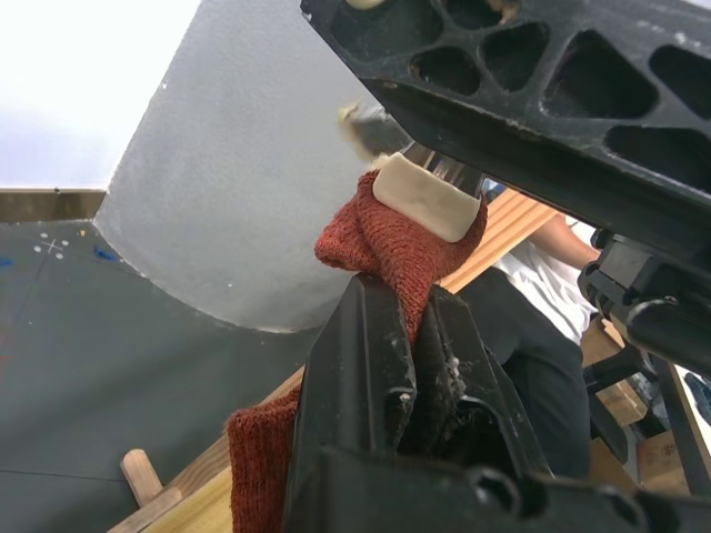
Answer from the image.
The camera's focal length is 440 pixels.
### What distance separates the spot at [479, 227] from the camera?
88 millimetres or so.

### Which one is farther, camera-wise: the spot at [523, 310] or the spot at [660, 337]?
The spot at [523, 310], I'd say.

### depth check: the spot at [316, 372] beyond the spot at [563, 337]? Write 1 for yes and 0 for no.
0

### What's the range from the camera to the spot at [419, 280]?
Maybe 78 millimetres.

